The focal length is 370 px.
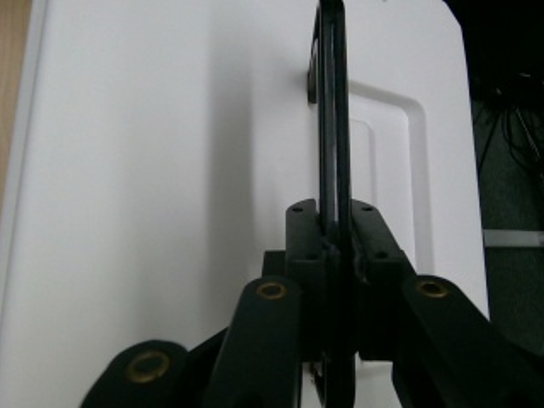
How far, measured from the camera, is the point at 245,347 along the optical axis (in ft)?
0.188

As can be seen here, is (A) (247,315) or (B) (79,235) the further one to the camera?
(B) (79,235)

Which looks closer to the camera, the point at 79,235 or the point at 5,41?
the point at 79,235

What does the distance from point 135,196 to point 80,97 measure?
0.158ft

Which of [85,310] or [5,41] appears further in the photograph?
[5,41]

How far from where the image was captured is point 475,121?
1.416 meters

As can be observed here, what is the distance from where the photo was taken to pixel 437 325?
0.059 metres

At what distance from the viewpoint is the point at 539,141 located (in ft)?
5.128

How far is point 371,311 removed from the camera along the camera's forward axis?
2.96 inches

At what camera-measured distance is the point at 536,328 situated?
4.402 feet

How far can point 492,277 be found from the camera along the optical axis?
4.264 feet

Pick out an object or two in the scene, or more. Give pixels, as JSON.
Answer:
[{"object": "thin black handle", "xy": [330, 109]}]

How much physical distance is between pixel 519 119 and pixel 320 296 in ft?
6.041

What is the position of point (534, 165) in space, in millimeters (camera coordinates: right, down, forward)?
(1138, -166, 1513)

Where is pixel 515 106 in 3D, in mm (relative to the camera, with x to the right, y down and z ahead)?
(1059, -425, 1521)

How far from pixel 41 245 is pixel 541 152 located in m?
1.908

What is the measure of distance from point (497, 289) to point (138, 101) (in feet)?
4.852

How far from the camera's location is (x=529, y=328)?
4.347 feet
